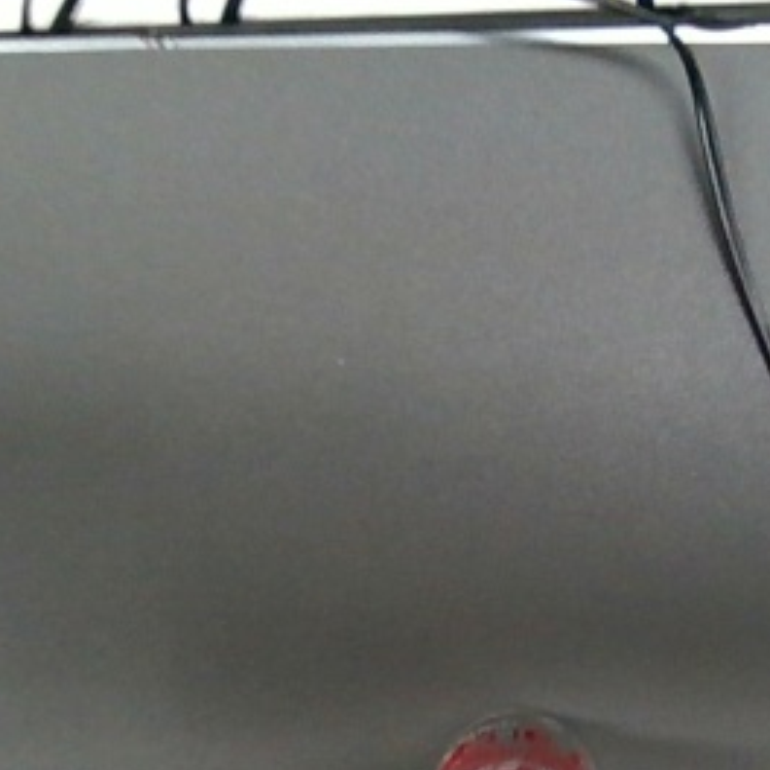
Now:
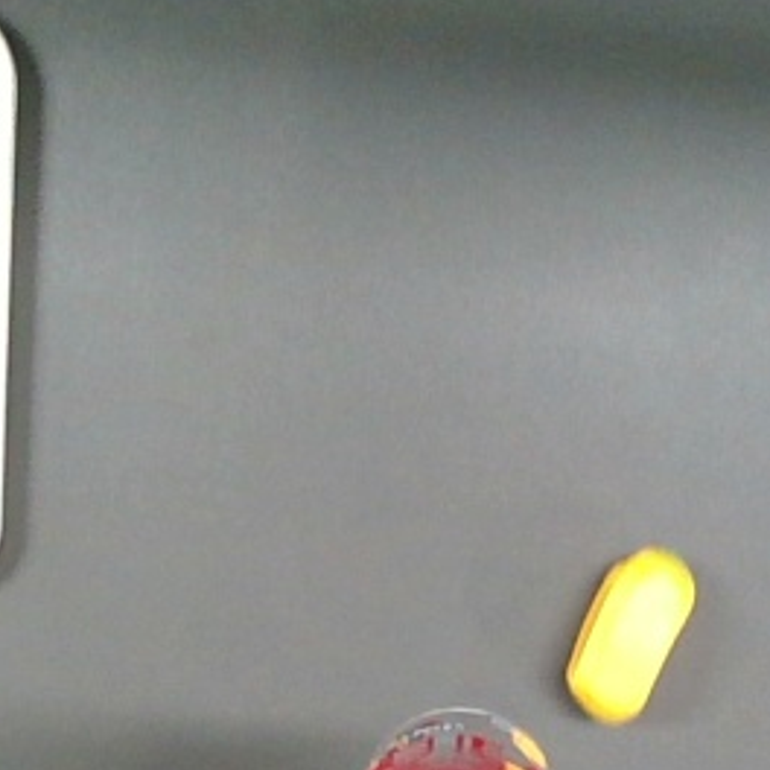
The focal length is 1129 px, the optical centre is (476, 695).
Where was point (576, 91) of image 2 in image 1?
[532, 687]
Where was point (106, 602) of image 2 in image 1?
out of view
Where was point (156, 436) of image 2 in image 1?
out of view
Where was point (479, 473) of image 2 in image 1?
out of view
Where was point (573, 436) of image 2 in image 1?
out of view
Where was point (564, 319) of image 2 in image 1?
out of view
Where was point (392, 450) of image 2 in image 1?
out of view
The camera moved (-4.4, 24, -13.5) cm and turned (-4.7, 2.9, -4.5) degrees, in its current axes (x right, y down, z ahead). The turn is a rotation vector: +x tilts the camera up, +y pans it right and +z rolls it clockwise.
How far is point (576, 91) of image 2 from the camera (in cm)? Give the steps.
Match in image 1: (532, 687)
Lens distortion: small
With the camera's turn undone = (532, 687) rotated by (4.7, -2.9, 4.5) degrees = (479, 596)
Shift in y = 596 - 91 = 505 px
Pixels from centre = 596 - 695 = -99 px
Depth = (focal length * move down - pixels from centre * move ahead) / shift = (1129 * 24 - (-99) * (-13.5)) / 505 = (27096 - 1336.5) / 505 = 25759.5 / 505 = 51.0 cm
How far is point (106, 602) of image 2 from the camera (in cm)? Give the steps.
Match in image 1: out of view, so can't triangulate
Depth by eye: about 55.8 cm
